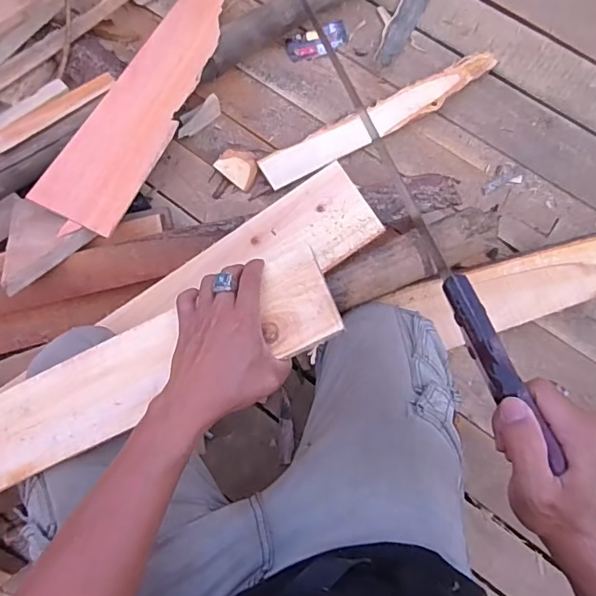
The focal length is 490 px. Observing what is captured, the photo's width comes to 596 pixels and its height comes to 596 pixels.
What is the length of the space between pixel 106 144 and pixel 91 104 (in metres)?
0.089

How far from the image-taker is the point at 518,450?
12.53 inches

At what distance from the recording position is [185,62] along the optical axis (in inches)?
30.25

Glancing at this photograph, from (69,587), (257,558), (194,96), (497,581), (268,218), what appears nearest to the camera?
(69,587)

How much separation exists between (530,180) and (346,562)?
2.281 feet

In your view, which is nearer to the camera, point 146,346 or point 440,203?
point 146,346

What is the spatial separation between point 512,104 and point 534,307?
1.222 feet

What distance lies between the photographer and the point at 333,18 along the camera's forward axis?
0.890 metres

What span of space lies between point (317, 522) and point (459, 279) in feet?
0.905

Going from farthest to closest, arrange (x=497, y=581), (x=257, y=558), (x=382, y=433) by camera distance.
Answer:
(x=497, y=581) → (x=382, y=433) → (x=257, y=558)

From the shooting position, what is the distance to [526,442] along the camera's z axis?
0.316 m

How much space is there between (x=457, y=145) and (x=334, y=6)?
1.101ft

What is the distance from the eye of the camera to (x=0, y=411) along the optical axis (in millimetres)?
486

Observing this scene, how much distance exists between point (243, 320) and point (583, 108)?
79.1 centimetres

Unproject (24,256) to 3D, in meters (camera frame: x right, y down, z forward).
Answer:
(-0.362, -0.056, 0.640)

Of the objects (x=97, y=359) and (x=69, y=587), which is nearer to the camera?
(x=69, y=587)

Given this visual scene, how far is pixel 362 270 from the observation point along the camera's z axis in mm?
676

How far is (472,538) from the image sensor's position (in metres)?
0.755

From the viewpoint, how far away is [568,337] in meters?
0.783

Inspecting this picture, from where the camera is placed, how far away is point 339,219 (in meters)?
0.668

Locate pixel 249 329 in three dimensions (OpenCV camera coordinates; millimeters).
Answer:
(-42, 26, 424)

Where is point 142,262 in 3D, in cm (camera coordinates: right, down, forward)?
(-22.2, -5.2, 69.6)

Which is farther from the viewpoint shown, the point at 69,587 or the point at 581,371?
the point at 581,371
